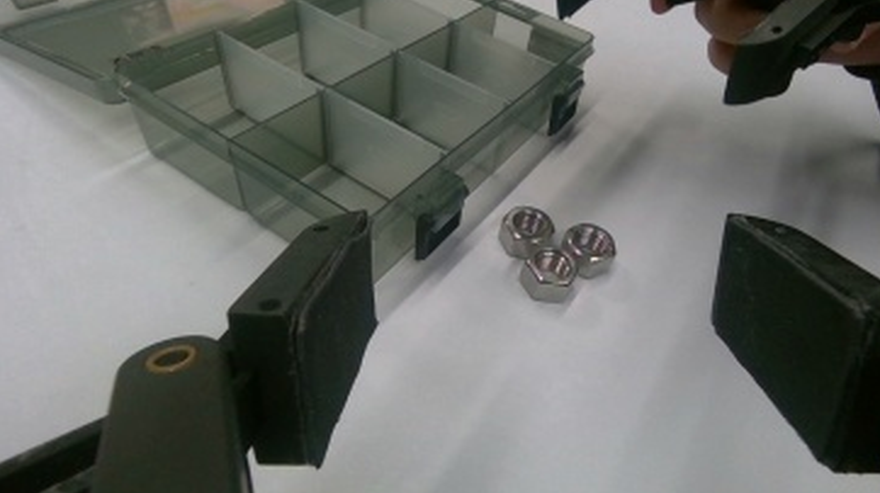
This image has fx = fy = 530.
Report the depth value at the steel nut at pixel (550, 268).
Estimated at 21.2cm.
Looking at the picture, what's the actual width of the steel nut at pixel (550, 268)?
Somewhere near 2.1cm.
